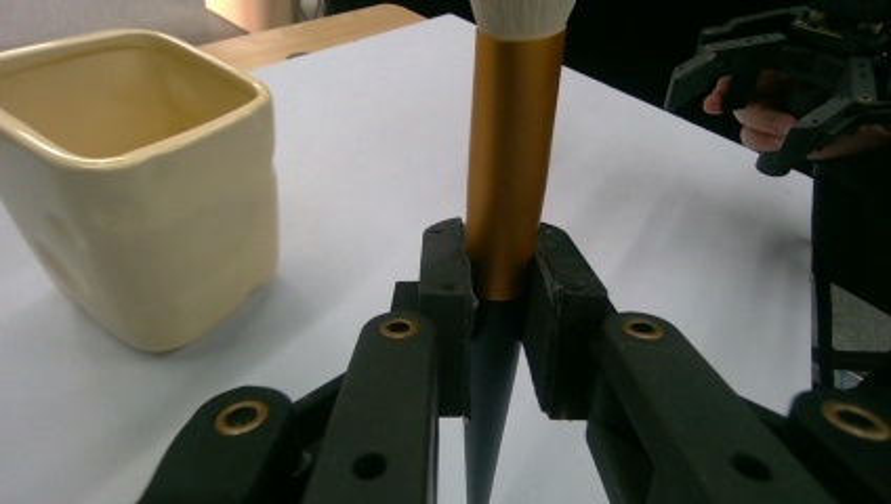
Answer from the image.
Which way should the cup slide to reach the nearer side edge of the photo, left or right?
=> left
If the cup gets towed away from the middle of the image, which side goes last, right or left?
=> right
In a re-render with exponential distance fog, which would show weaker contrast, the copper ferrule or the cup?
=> the cup
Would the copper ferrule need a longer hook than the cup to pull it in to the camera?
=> no
